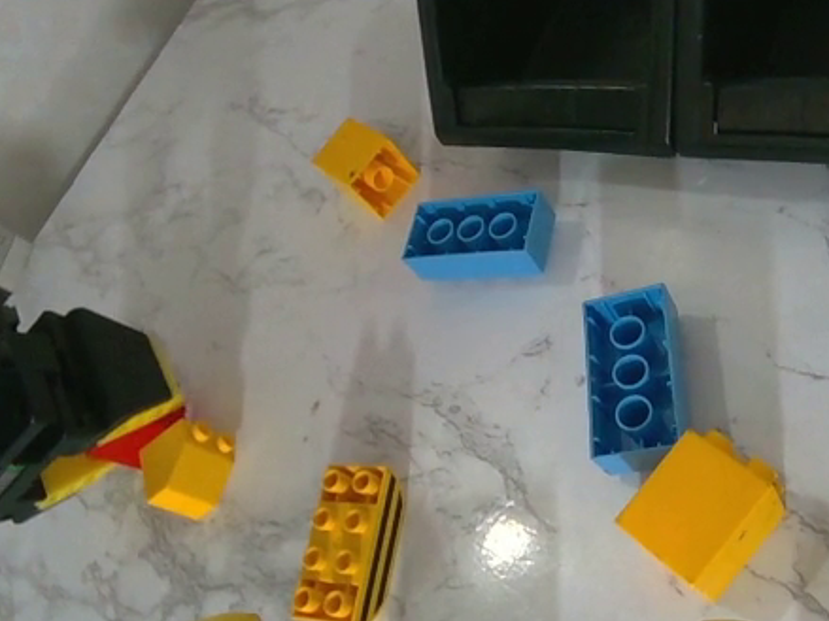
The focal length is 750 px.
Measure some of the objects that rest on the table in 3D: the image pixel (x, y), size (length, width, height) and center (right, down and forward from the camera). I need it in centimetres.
1. blue toy brick: [493, 236]; [6.9, 3.8, 2.4]; [3.0, -3.0, 33.8] cm

